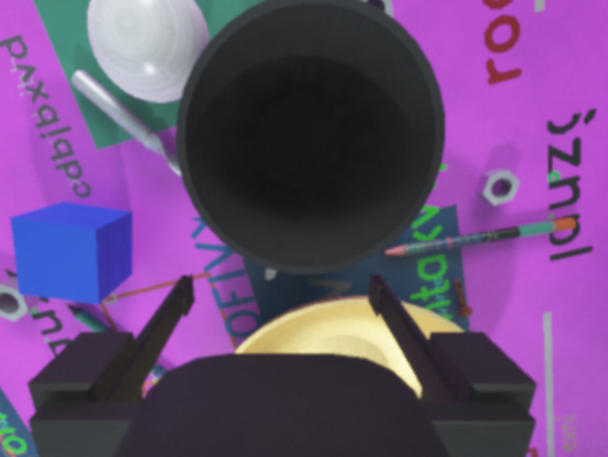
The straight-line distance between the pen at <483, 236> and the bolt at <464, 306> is 52 millimetres.
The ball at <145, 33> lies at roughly 147 millimetres from the camera.
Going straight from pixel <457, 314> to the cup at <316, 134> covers 166 millimetres.
